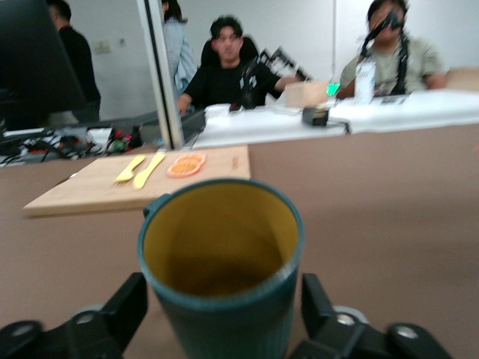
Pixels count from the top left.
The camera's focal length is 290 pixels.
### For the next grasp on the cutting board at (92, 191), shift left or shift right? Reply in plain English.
Left, judging by the image.

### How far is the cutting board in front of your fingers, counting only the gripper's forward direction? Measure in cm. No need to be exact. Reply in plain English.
Roughly 29 cm ahead of the tips.

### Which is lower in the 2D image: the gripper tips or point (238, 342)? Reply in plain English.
Point (238, 342) is lower in the 2D image.

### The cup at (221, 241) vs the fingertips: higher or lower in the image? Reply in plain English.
The cup at (221, 241) is higher in the image.

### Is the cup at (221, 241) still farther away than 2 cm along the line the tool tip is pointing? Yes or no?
Yes.

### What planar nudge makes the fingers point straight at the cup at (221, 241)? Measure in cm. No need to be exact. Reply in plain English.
Just 0 cm left and 2 cm up.

